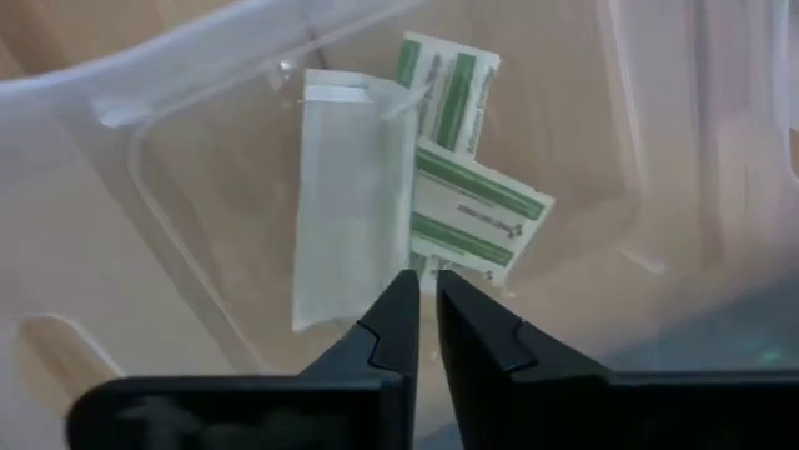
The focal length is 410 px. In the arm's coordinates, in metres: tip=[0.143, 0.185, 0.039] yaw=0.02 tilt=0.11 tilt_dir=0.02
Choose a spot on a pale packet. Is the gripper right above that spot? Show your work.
Pale packet: pixel (352, 194)
Spot straight below the gripper: (414, 234)
Offset right in the picture ~ -0.022 m
Offset up in the picture ~ 0.016 m
Picture right, in the arm's axes = (cos(yaw), sin(yaw)) = (cos(0.02), sin(0.02)) = (1.000, 0.020)
Picture up, in the arm's axes = (-sin(yaw), cos(yaw)) = (-0.020, 1.000)
Move = offset right * picture right + offset up * picture up = -0.022 * (1.000, 0.020) + 0.016 * (-0.020, 1.000) = (-0.022, 0.016) m
New position = tip + move = (0.143, 0.185) + (-0.022, 0.016) = (0.121, 0.201) m
Length of the move = sqrt((-0.022)**2 + 0.016**2) = 0.027 m
Lined up (within 0.02 m)? 0.027 >= 0.02, so no
